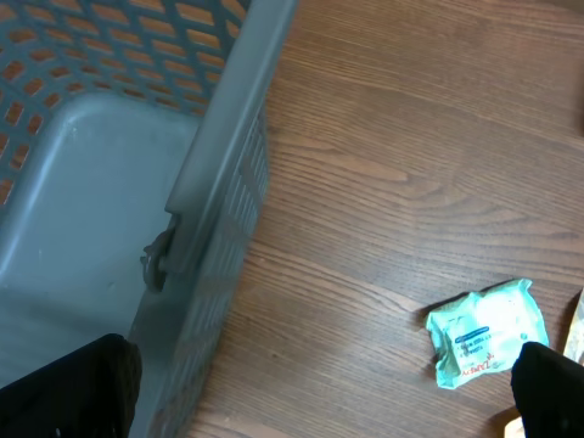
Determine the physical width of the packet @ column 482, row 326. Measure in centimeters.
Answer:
About 7.5 cm across.
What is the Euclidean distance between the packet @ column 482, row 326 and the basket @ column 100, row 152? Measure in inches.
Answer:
I'd say 16.2 in.
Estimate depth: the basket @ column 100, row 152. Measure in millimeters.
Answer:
I'd say 398 mm.
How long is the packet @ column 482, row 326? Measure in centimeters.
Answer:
Roughly 10.5 cm.
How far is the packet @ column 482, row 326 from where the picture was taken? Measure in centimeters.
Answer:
The camera is 36.6 cm from the packet @ column 482, row 326.
